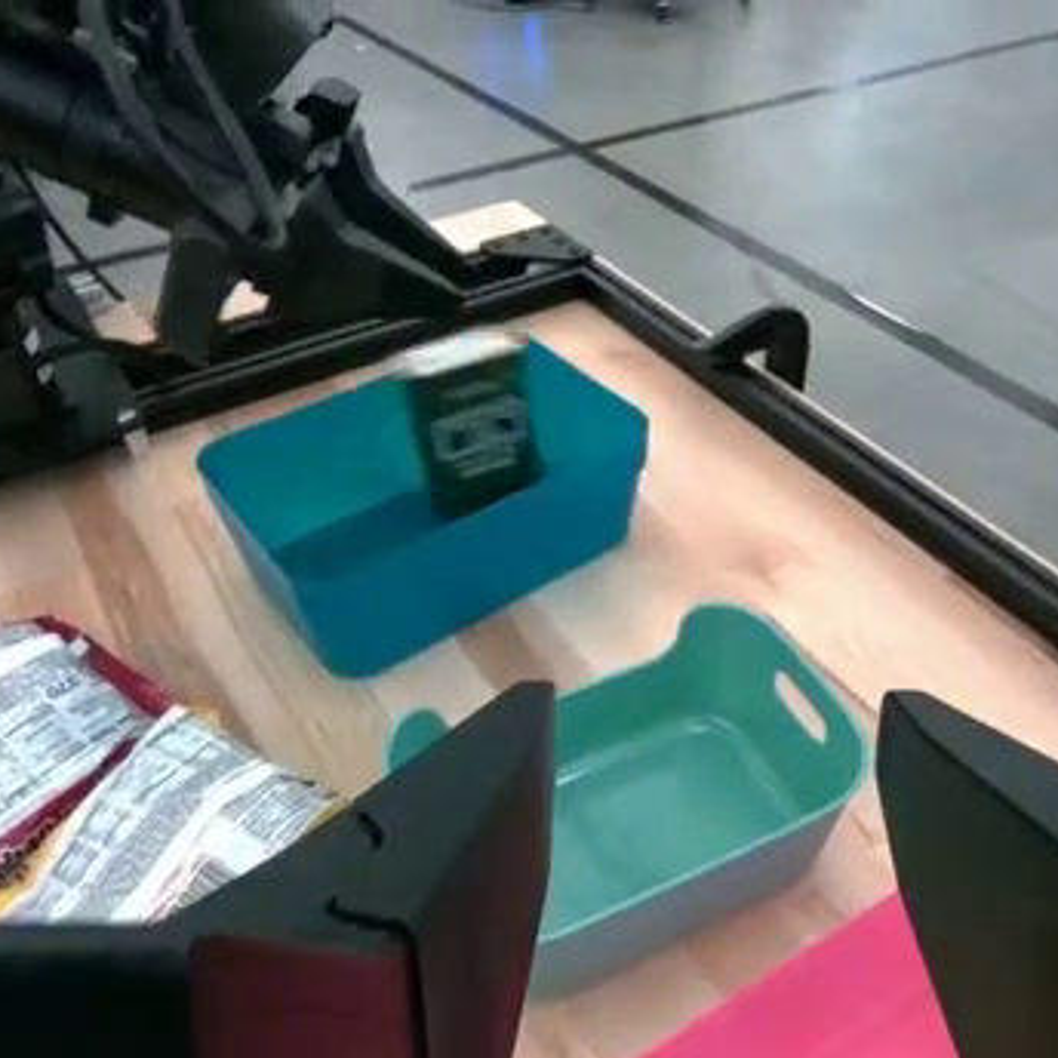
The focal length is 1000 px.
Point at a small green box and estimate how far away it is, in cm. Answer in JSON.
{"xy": [459, 370], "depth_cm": 47.8}
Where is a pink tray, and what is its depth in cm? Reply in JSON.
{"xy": [822, 1041], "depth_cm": 31.7}
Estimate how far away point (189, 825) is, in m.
0.33
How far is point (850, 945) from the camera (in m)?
0.29
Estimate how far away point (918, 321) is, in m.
2.52
